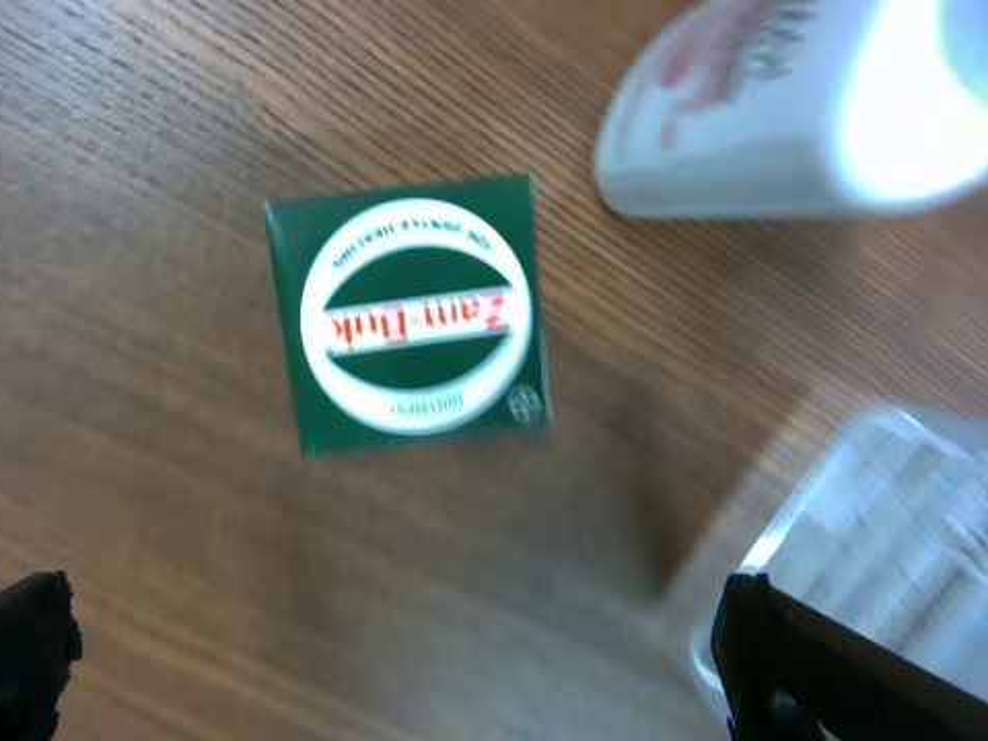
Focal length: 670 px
object width the green Zam-Buk box	62 mm
depth reading for the green Zam-Buk box	158 mm
